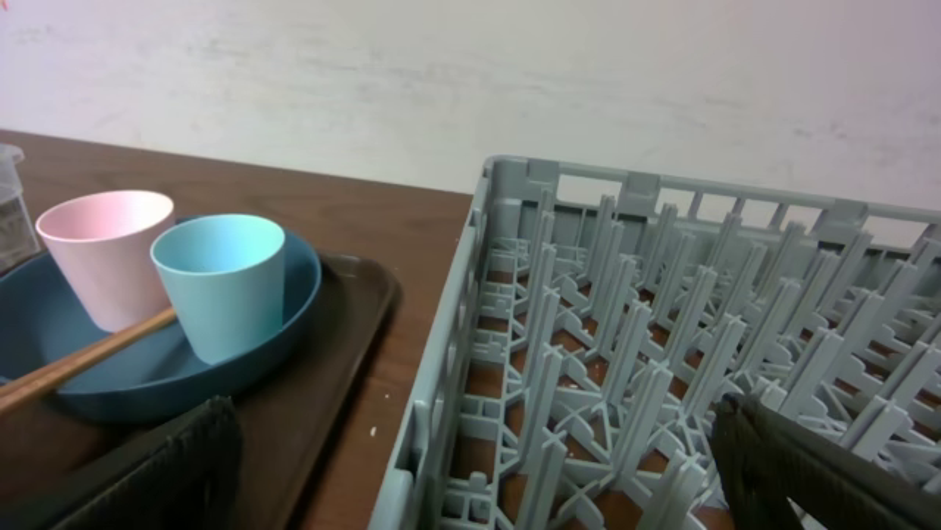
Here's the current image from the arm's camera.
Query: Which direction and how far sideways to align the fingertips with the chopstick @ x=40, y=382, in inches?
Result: left: 8.2 inches
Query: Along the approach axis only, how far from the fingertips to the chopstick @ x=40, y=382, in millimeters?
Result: 111 millimeters
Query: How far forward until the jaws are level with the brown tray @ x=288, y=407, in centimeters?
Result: 16.5 centimeters
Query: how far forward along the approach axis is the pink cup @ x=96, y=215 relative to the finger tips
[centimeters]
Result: 24.2 centimeters
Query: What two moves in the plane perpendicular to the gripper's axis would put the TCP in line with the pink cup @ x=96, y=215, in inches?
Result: left: 10.3 inches, down: 1.4 inches
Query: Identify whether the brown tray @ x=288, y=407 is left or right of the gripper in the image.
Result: left
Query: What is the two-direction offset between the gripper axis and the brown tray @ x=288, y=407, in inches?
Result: left: 4.5 inches, down: 5.4 inches
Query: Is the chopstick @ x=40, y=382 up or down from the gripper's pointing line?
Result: down
